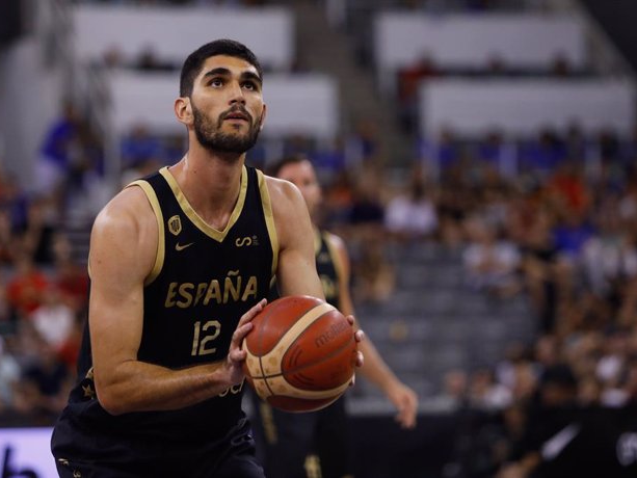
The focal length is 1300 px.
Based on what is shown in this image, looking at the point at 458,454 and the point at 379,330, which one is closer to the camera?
the point at 458,454

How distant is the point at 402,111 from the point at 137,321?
19.5m

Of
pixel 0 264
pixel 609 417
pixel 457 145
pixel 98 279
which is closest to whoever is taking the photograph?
pixel 98 279

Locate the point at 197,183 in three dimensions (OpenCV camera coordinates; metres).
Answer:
(-0.46, -0.21, 4.97)

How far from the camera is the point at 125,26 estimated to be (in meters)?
22.3

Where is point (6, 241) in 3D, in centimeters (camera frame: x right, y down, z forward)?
(-364, 3, 1518)

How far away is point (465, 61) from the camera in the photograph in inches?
973

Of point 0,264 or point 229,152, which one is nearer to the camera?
point 229,152

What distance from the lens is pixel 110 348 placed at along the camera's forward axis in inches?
185

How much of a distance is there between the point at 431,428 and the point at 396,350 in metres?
5.14

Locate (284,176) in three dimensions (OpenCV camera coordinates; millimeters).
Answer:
(-208, -382, 7885)

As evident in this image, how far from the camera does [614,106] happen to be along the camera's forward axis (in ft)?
77.7

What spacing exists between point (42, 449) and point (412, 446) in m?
3.87

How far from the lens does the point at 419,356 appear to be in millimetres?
16550

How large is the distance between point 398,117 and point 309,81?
2.38 m

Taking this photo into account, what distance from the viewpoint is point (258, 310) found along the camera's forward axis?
4530 mm

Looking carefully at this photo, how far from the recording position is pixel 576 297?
57.0 ft

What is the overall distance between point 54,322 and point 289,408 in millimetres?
9388

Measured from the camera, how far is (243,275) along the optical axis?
500cm

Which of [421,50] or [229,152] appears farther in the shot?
[421,50]

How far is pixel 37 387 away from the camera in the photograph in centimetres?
1216

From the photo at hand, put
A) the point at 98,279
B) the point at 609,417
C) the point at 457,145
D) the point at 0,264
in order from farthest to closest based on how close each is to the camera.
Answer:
the point at 457,145
the point at 0,264
the point at 609,417
the point at 98,279

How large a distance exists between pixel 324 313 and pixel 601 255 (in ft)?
46.2
